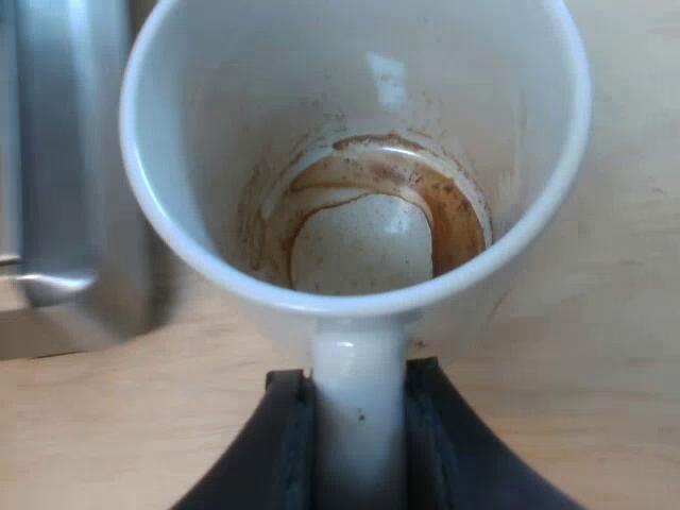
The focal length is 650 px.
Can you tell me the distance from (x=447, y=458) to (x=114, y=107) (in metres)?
0.19

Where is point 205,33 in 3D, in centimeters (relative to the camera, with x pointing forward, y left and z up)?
(13.2, 2.9, 4.7)

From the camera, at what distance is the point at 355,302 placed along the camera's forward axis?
103 millimetres

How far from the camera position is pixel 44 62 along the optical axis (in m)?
0.22

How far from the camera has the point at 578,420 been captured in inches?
8.95

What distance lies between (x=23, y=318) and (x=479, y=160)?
0.15 meters

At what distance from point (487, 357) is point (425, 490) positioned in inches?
6.07

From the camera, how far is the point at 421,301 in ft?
0.34

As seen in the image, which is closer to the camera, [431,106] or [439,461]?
[439,461]

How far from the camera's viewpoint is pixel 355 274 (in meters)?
0.20

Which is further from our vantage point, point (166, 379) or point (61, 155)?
point (166, 379)

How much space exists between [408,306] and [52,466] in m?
0.20

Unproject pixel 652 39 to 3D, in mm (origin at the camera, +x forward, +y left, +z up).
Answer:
(255, -118, 89)

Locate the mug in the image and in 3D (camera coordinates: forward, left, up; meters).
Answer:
(351, 148), at (0.187, 0.000, 0.034)

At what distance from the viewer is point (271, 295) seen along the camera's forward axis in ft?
0.34

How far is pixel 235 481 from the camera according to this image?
3.00 inches

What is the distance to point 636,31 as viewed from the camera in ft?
0.84

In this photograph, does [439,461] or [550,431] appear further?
[550,431]
